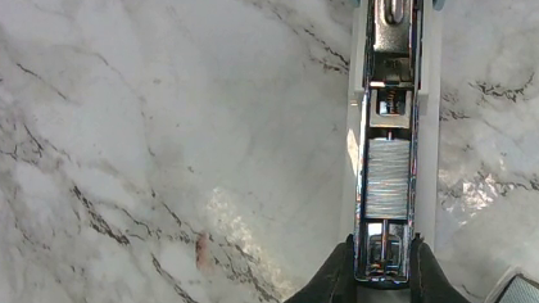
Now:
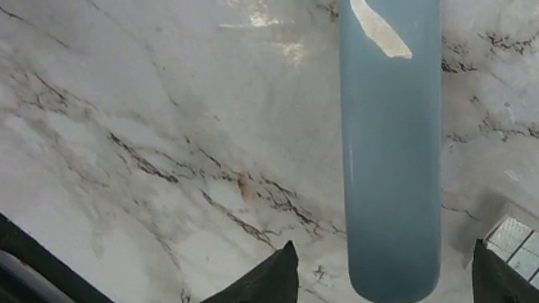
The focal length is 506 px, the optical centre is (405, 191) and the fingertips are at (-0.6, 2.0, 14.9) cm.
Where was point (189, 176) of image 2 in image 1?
[143, 237]
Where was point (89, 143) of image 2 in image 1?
[48, 196]
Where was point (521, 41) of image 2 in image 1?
[513, 89]
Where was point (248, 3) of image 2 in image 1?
[247, 58]
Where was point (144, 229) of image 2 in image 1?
out of view
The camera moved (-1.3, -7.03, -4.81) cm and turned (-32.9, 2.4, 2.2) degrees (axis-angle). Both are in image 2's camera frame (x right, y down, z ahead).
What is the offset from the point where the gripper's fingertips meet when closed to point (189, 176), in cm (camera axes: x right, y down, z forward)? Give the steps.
Same point in image 1: (143, 237)
Lens distortion: small
With the camera's turn undone = (143, 237) rotated by (32.9, -2.4, -2.2) degrees = (78, -65)
Shift in y = -65 - 176 = -241 px
Pixels from centre = -65 - 191 = -256 px
Depth = (focal length * move down - pixels from centre * move ahead) / shift = (506 * (-7.03) - (-256) * (-4.81)) / (-241) = (-3557.18 - 1231.36) / (-241) = -4788.54 / (-241) = 19.9 cm
Right of the camera = (x - centre x) * depth / focal length = (189 - 405) * 19.9 / 506 = -8.5 cm
Down from the camera = (y - centre y) * depth / focal length = (176 - 191) * 19.9 / 506 = -0.6 cm
From the fingertips = (right, down, depth) - fingertips = (-8.5, -0.6, 19.9) - (-0.6, 2.0, 14.9) = (-7.9, -2.6, 5.0) cm
If I closed now, would that point be between the fingertips? no
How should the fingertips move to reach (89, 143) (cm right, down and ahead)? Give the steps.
Same point in image 1: (48, 196)
Lens distortion: small
With the camera's turn undone = (48, 196) rotated by (32.9, -2.4, -2.2) degrees = (-58, -116)
Shift in y = -116 - 143 = -259 px
Pixels from centre = -116 - 191 = -307 px
Depth = (focal length * move down - pixels from centre * move ahead) / shift = (506 * (-7.03) - (-307) * (-4.81)) / (-259) = (-3557.18 - 1476.67) / (-259) = -5033.85 / (-259) = 19.4 cm
Right of the camera = (x - centre x) * depth / focal length = (89 - 405) * 19.4 / 506 = -12.1 cm
Down from the camera = (y - centre y) * depth / focal length = (143 - 191) * 19.4 / 506 = -1.8 cm
From the fingertips = (right, down, depth) - fingertips = (-12.1, -1.8, 19.4) - (-0.6, 2.0, 14.9) = (-11.5, -3.8, 4.5) cm
If I closed now, would that point be between the fingertips? no
